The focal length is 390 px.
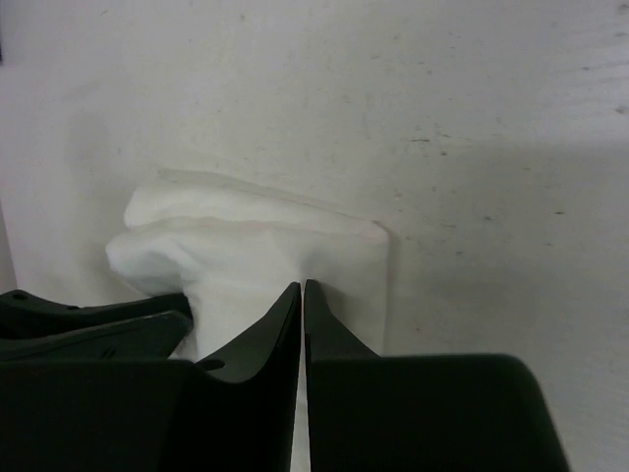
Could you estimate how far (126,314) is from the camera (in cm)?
21.9

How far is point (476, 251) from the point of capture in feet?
0.395

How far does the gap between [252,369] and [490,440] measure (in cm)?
4.9

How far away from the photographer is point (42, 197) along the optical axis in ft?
1.311

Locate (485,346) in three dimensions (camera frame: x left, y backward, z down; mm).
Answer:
(-54, -124, 35)

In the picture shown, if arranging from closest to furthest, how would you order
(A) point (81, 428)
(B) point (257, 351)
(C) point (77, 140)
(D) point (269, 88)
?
1. (A) point (81, 428)
2. (B) point (257, 351)
3. (D) point (269, 88)
4. (C) point (77, 140)

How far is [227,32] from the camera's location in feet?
0.575

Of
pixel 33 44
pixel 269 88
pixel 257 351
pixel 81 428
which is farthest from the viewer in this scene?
pixel 33 44

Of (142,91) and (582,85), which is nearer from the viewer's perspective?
(582,85)

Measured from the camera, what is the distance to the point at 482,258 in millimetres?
120

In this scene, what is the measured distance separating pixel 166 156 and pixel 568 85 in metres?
0.200

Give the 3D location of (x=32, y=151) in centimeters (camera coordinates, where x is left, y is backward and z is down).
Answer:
(29.3, -39.5, -9.1)

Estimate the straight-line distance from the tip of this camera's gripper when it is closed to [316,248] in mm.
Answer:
18

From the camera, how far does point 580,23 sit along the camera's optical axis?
94mm

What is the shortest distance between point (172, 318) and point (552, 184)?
16.8 centimetres

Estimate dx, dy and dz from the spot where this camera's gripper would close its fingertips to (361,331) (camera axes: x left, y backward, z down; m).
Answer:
(-0.023, -0.004, 0.017)

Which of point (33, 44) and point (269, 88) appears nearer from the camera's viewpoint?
point (269, 88)

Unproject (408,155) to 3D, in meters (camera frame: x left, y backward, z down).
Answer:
(-0.031, -0.129, -0.028)

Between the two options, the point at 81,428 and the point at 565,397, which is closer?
the point at 81,428

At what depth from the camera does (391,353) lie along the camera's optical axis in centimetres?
14.8

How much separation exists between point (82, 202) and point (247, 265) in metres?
0.232

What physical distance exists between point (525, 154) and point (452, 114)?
0.025 meters

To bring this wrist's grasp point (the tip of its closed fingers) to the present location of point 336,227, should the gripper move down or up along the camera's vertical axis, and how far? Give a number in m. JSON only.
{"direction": "up", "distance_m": 0.024}

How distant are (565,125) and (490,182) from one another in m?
0.023

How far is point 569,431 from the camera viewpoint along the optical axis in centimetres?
11.2

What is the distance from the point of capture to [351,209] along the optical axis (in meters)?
0.149

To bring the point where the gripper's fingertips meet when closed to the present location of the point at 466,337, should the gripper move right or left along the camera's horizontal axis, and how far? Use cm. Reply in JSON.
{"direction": "right", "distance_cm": 5.5}
